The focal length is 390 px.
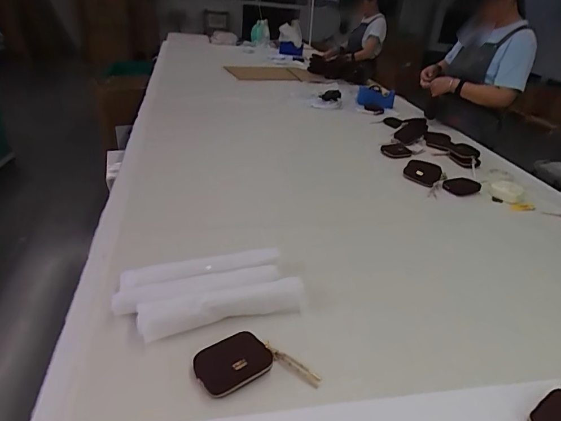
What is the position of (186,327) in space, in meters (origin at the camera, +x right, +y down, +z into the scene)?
(-0.159, 0.198, 0.656)

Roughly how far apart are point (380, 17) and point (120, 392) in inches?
102.22

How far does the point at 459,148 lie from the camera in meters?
1.413

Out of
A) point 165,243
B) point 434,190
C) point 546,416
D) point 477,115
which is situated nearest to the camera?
point 546,416

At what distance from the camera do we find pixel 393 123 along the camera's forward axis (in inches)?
71.25

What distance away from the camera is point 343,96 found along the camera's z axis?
2.064 m

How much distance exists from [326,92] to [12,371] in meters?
2.151

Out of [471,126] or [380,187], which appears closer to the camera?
[380,187]

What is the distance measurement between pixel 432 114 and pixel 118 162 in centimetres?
144.6

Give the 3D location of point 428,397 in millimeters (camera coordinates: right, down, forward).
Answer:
(222, 280, 582)

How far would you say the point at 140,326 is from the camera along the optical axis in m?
0.650

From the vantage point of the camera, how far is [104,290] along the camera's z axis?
2.324 ft

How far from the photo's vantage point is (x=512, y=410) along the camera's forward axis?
0.575 meters

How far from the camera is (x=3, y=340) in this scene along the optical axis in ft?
6.549

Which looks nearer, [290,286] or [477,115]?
[290,286]

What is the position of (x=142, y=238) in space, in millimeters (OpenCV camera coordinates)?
(-668, 135, 1881)

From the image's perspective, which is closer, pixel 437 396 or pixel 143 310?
pixel 437 396

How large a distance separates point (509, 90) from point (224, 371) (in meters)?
1.610

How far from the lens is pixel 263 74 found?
2.279 meters

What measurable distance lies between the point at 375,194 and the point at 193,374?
2.970 ft

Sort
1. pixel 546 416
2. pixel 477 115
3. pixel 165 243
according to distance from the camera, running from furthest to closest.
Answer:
pixel 165 243 > pixel 477 115 > pixel 546 416

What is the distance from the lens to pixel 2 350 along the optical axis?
78.09 inches

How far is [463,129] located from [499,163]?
0.397 meters
